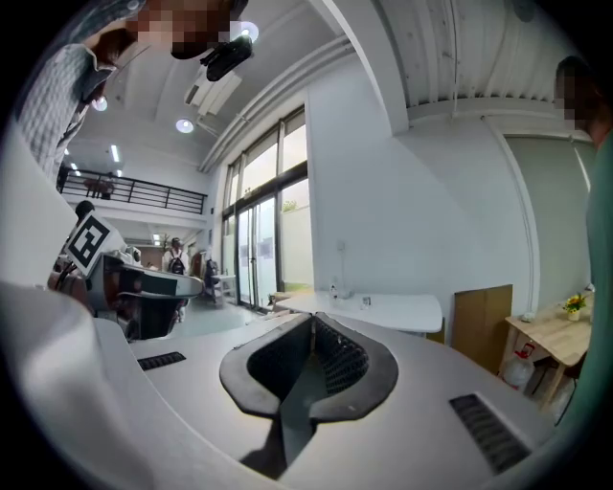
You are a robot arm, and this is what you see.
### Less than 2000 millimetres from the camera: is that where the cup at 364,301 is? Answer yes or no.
Yes

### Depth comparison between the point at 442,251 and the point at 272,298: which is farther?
point at 272,298

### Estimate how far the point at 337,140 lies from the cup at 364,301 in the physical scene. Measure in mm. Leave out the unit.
1889

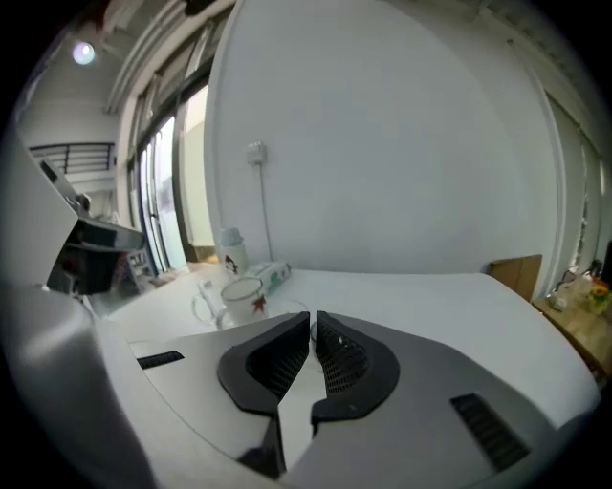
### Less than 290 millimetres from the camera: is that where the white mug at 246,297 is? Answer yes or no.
Yes

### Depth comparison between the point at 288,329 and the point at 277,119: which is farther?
point at 277,119

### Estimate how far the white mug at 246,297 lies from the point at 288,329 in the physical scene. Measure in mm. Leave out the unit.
161

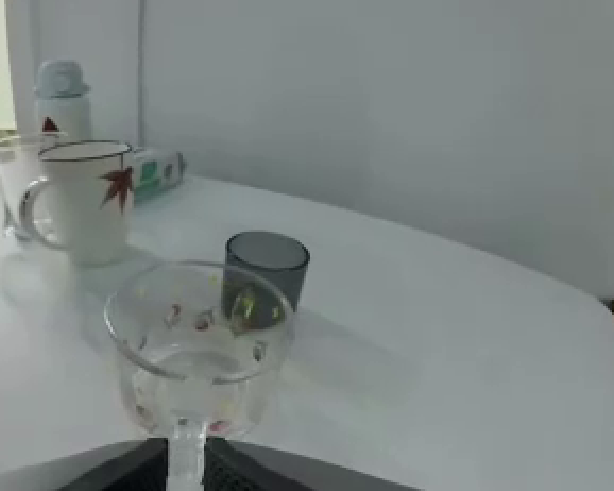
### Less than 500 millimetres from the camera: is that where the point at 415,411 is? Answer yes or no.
Yes

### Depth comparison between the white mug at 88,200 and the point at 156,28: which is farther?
point at 156,28

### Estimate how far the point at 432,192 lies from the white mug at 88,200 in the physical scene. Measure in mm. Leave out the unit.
556

